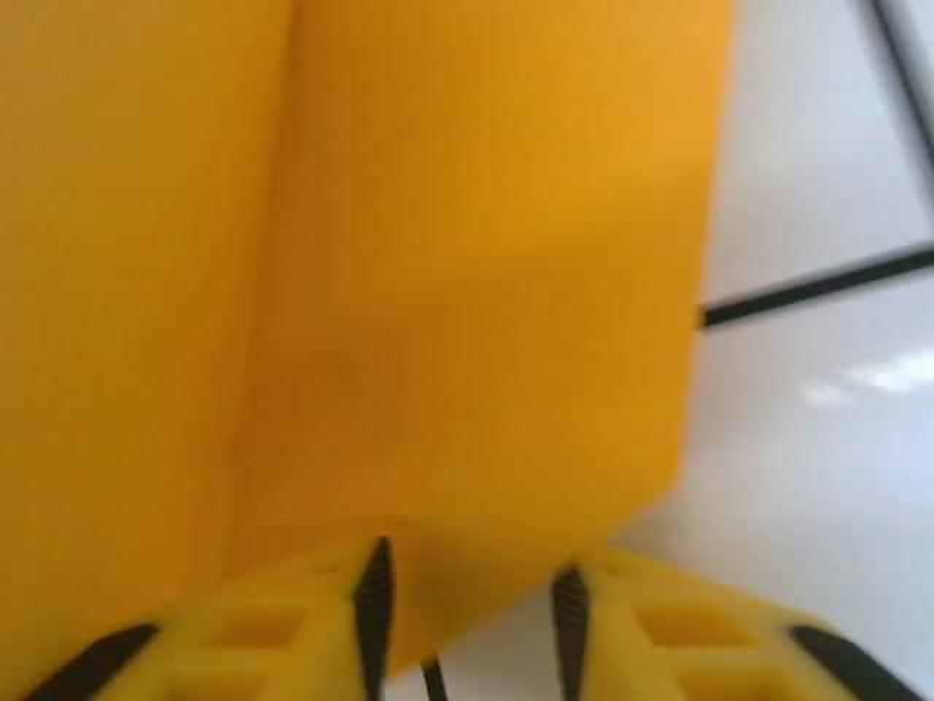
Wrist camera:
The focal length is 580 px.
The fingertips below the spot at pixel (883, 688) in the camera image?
No.
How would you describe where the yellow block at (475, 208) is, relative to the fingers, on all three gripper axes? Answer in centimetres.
Looks like 0.0 cm right, 5.0 cm up and 3.5 cm forward.
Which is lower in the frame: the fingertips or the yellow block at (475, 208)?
The fingertips are lower in the frame.
